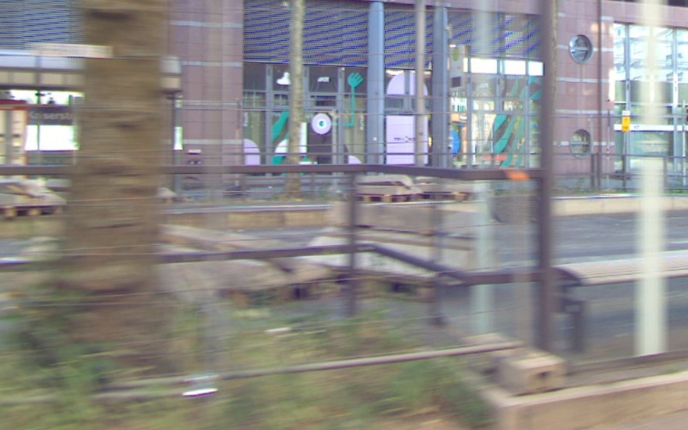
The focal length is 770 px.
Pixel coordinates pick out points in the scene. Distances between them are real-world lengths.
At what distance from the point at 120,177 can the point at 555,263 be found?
4.56 metres

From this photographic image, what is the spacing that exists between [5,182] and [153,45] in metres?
10.3

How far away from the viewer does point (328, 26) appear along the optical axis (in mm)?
29135

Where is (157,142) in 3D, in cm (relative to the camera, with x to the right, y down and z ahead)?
(-82, -32, 349)

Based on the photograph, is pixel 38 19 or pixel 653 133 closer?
pixel 653 133

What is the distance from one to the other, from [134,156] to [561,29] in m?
31.7

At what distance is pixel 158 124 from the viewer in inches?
141

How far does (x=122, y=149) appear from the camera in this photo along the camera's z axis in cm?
350

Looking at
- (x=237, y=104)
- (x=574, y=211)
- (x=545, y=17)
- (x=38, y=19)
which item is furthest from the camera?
(x=237, y=104)

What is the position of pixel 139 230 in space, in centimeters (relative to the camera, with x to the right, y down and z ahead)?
(-92, 6, 361)

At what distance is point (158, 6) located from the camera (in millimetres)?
3664

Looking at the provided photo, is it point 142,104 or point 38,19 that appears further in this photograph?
point 38,19

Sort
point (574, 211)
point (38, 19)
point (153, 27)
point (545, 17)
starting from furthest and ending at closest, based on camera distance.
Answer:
point (38, 19)
point (574, 211)
point (545, 17)
point (153, 27)

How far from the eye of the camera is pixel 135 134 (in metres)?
3.56

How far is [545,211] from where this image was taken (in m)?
3.92

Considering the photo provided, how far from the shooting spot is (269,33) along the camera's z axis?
2840 cm

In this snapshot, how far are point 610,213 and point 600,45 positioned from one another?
21.0m

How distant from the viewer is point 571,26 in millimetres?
32606

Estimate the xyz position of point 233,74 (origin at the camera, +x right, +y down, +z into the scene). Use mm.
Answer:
(-3960, -4897, 27894)

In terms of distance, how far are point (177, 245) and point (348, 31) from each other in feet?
80.6

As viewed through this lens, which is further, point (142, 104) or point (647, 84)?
point (647, 84)

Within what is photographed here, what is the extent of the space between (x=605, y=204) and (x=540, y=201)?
13448 millimetres

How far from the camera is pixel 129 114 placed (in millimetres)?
3546
